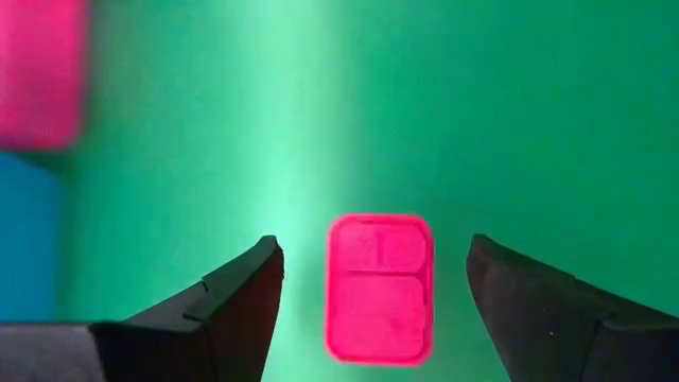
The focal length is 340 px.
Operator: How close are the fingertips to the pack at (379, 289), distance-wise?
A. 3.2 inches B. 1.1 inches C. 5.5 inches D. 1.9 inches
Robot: D
